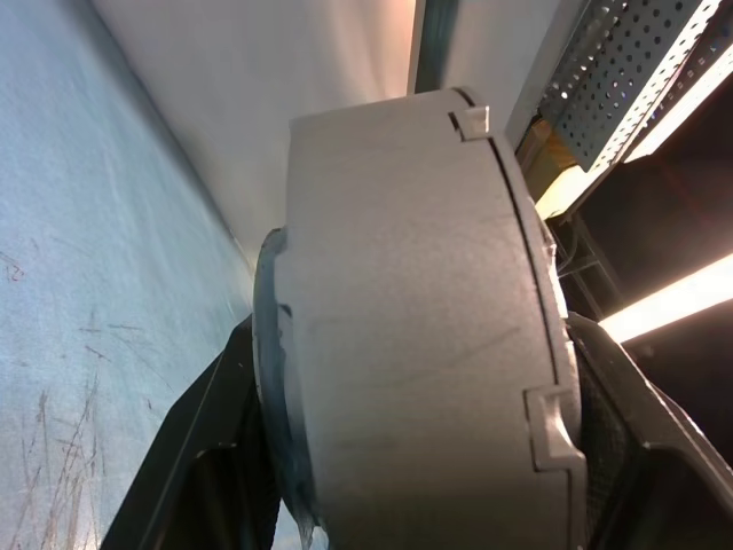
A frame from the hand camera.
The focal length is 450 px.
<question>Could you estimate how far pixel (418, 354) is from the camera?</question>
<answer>6.0 centimeters.</answer>
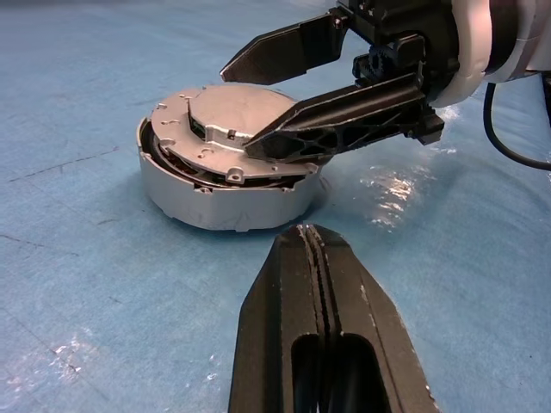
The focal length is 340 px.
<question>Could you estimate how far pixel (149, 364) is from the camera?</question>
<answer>10.9 centimeters.</answer>
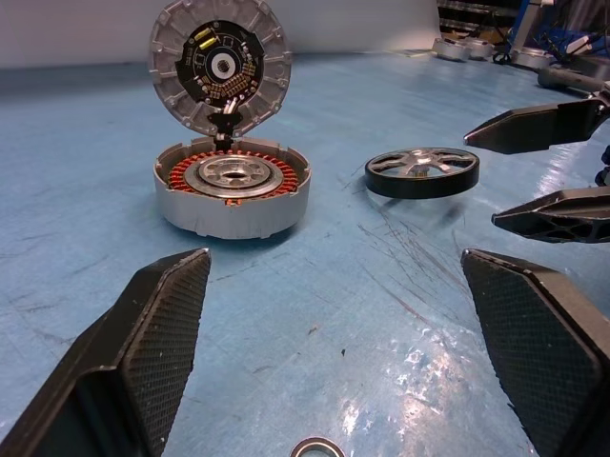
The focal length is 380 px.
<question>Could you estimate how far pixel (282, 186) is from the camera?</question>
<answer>22.4 centimeters.</answer>
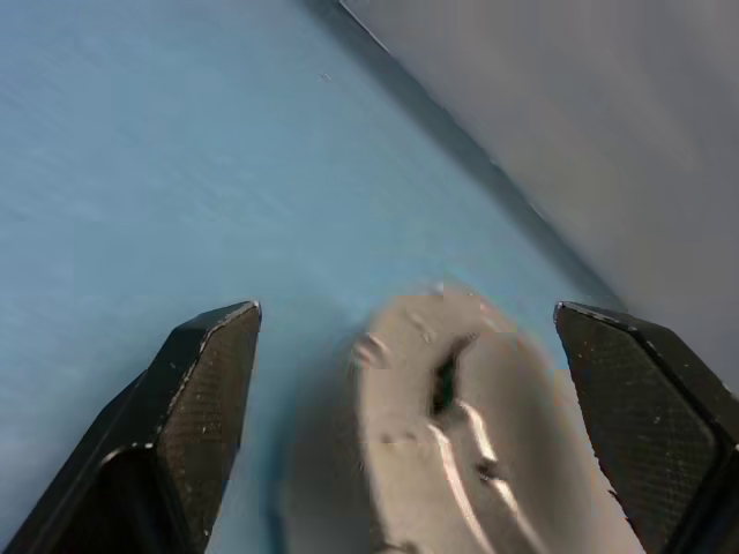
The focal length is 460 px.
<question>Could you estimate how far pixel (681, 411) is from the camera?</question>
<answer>6.4 centimeters.</answer>
